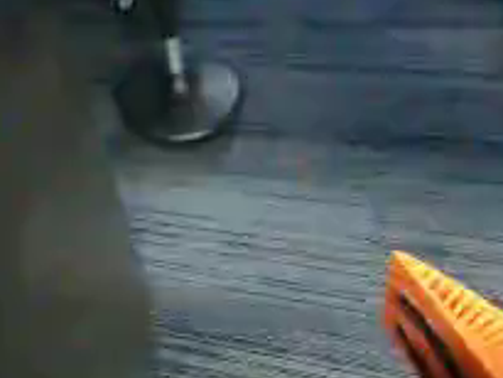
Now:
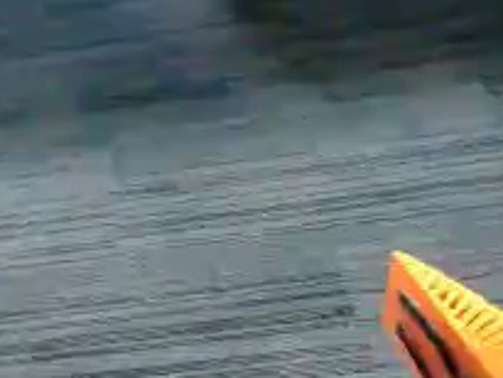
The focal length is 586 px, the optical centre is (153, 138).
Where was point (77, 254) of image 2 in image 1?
[319, 297]
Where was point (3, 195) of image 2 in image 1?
[243, 209]
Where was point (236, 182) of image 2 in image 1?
out of view
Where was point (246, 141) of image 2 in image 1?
out of view
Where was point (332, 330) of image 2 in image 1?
out of view
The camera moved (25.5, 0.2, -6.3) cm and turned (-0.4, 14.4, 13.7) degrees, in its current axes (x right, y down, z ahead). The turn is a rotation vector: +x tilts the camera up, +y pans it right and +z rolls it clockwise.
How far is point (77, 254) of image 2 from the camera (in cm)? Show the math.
Same point in image 1: (319, 297)
Lens distortion: small
Without the rotation = (319, 297) rotated by (0.4, -14.4, -13.7) degrees = (199, 261)
Shift in x = 199 - 77 = 122 px
Pixels from centre = 199 - 153 = 46 px
Depth = (focal length * move right - pixels from centre * move ahead) / shift = (586 * 25.5 - 46 * (-6.3)) / 122 = (14943 - (-289.8)) / 122 = 15232.8 / 122 = 124.9 cm
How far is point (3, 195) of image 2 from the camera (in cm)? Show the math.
Same point in image 1: (243, 209)
Lens distortion: small
Without the rotation = (243, 209) rotated by (0.4, -14.4, -13.7) degrees = (110, 199)
Shift in x = 110 - 3 = 107 px
Pixels from centre = 110 - 153 = -43 px
Depth = (focal length * move right - pixels from centre * move ahead) / shift = (586 * 25.5 - (-43) * (-6.3)) / 107 = (14943 - 270.9) / 107 = 14672.1 / 107 = 137.1 cm
